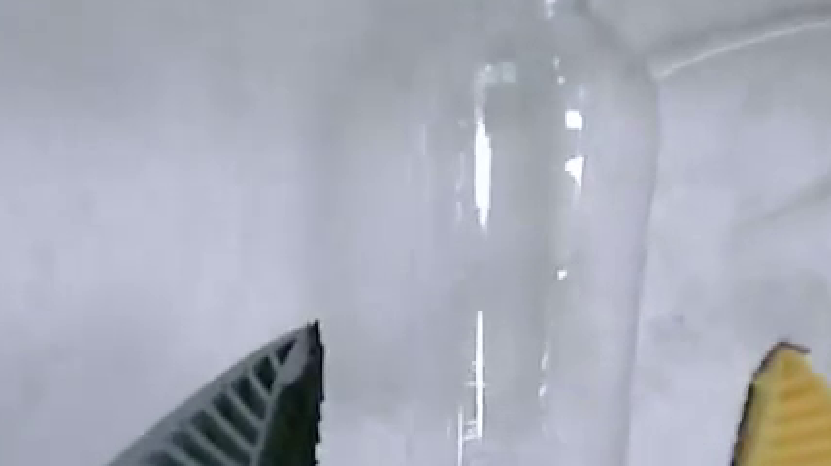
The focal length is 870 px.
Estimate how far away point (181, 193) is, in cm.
17.0
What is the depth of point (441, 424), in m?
0.19
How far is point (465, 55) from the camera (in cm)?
15.9
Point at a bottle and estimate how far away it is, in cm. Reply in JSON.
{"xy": [540, 134], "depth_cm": 16.5}
